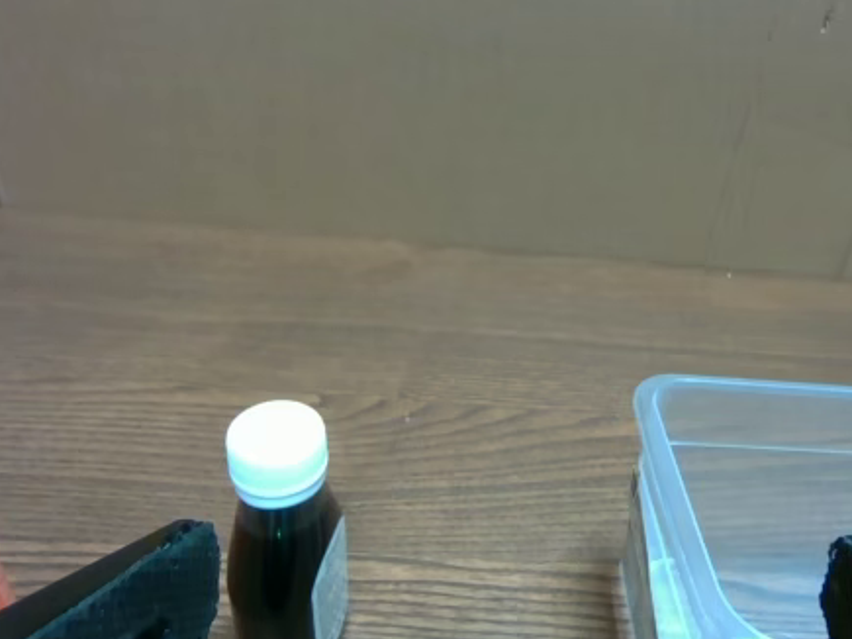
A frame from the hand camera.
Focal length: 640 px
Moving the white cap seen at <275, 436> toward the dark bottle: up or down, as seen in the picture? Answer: down
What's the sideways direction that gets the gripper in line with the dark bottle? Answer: left
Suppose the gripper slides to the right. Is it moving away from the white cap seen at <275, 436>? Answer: yep
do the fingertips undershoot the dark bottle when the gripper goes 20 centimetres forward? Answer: nope
